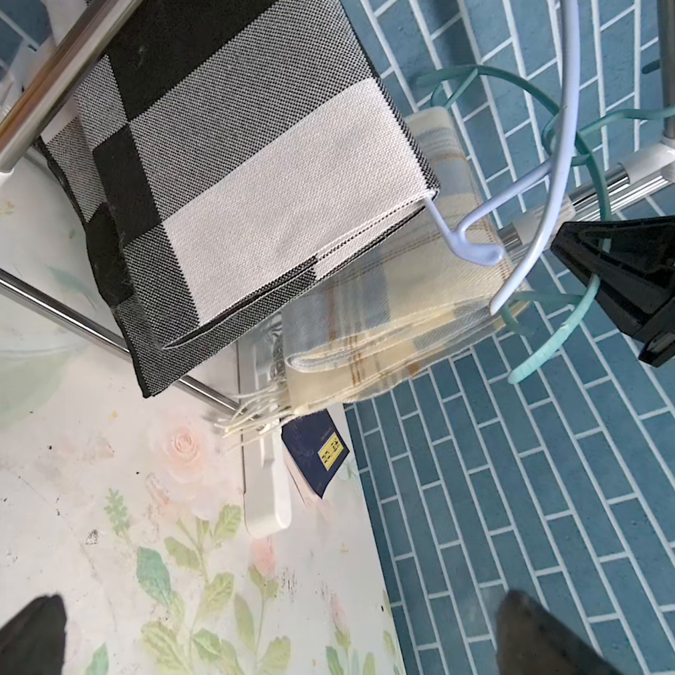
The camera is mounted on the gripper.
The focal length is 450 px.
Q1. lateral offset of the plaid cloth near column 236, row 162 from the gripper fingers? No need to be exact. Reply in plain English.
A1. 3 centimeters left, approximately.

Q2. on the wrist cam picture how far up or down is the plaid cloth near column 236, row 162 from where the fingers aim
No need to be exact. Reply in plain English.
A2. A correction of 6 centimeters up.

